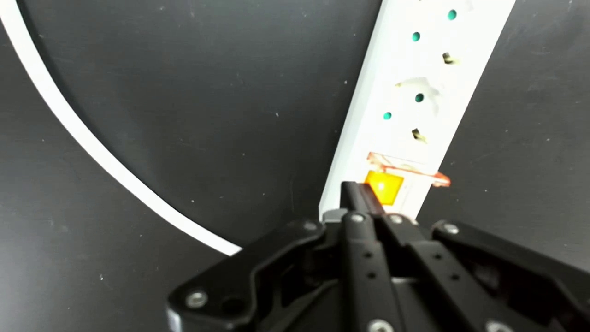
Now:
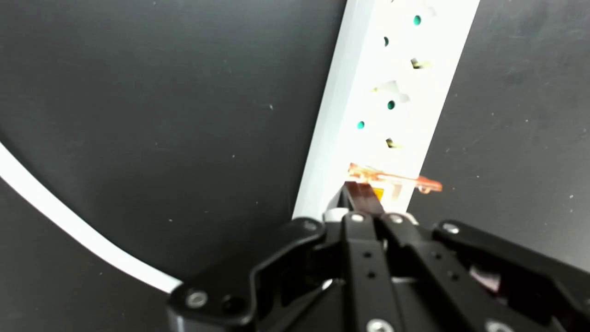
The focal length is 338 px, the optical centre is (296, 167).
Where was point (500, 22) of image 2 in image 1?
[522, 38]
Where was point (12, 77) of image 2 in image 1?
[84, 81]
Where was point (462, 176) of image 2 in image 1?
[468, 187]
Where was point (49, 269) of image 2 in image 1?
[109, 222]
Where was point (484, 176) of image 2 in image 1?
[493, 190]
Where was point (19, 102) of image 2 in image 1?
[89, 99]
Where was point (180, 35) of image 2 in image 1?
[205, 51]
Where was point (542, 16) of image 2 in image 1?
[575, 32]
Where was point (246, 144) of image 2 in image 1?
[258, 141]
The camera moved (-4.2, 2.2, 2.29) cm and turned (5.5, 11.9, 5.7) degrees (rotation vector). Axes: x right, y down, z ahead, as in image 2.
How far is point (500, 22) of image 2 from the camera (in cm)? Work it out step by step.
In image 1: (522, 38)
Lens distortion: small
With the camera's turn undone = (522, 38) rotated by (-5.5, -11.9, -5.7) degrees = (416, 69)
Shift in x = 416 − 500 = -84 px
Pixels from centre = 416 − 296 = 120 px
Depth = (focal length × move right − pixels from centre × move ahead) / shift = (338 × (-4.2) − 120 × 2.29) / (-84) = (-1419.6 − 274.8) / (-84) = -1694.4 / (-84) = 20.2 cm
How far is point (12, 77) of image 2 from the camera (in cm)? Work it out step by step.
In image 1: (84, 81)
Lens distortion: small
With the camera's turn undone = (84, 81) rotated by (-5.5, -11.9, -5.7) degrees = (-32, 131)
Shift in y = 131 − 77 = 54 px
Pixels from centre = 131 − 167 = -36 px
Depth = (focal length × move down − pixels from centre × move ahead) / shift = (338 × 2.2 − (-36) × 2.29) / 54 = (743.6 − (-82.44)) / 54 = 826.04 / 54 = 15.3 cm
